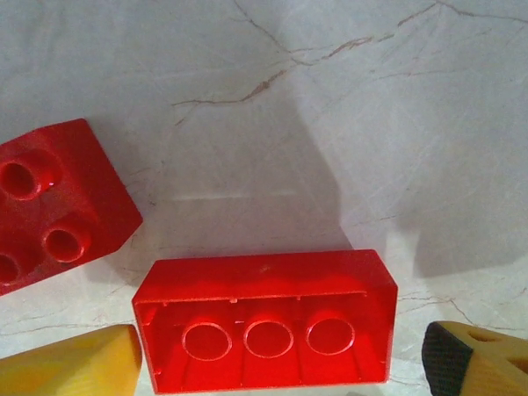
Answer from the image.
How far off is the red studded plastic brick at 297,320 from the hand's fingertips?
around 1.1 centimeters
